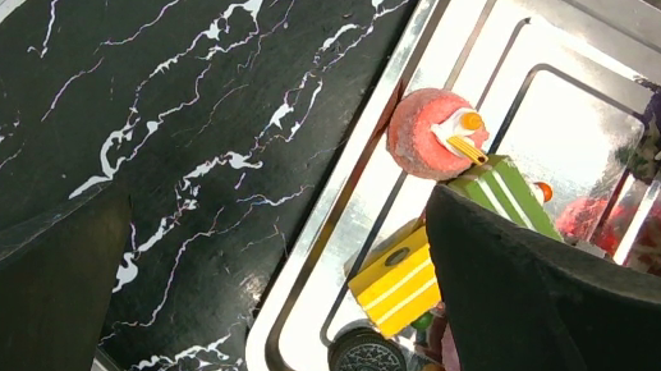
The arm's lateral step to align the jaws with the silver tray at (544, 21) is 0.17m to the right.
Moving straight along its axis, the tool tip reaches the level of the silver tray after 0.18m.
